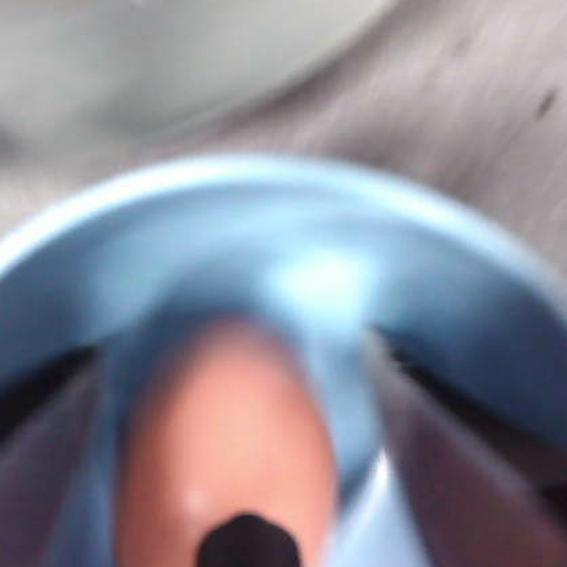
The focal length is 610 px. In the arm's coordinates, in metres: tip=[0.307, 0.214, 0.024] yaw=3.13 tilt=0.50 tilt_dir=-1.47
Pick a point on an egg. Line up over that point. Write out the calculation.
Egg: pixel (225, 444)
Going straight down, the gripper lands at: (238, 357)
Gap right in the picture ≈ -0.001 m
Gap up in the picture ≈ -0.013 m
Picture right, in the arm's axes = (cos(yaw), sin(yaw)) = (cos(3.13), sin(3.13)) = (-1.000, 0.012)
Picture up, in the arm's axes = (-sin(yaw), cos(yaw)) = (-0.012, -1.000)
Move = gap right × picture right + gap up × picture up = -0.001 × (-1.000, 0.012) + (-0.013) × (-0.012, -1.000) = (0.001, 0.013) m
Goal = tip + move = (0.307, 0.214) + (0.001, 0.013) = (0.308, 0.227) m
Length of the move = √(0.001² + 0.013²) = 0.013 m
Lined up to begin with (within 0.02 m)? 0.013 < 0.02, so yes
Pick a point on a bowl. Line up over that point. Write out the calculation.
Bowl: pixel (12, 323)
Going straight down, the gripper lands at: (238, 357)
Gap right in the picture ≈ -0.037 m
Gap up in the picture ≈ 0.008 m
Picture right, in the arm's axes = (cos(yaw), sin(yaw)) = (cos(3.13), sin(3.13)) = (-1.000, 0.012)
Picture up, in the arm's axes = (-sin(yaw), cos(yaw)) = (-0.012, -1.000)
Move = gap right × picture right + gap up × picture up = -0.037 × (-1.000, 0.012) + 0.008 × (-0.012, -1.000) = (0.037, -0.008) m
Goal = tip + move = (0.307, 0.214) + (0.037, -0.008) = (0.344, 0.206) m
Length of the move = √(0.037² + (-0.008)²) = 0.038 m
Lined up to begin with (within 0.02 m)? 0.038 ≥ 0.02, so no
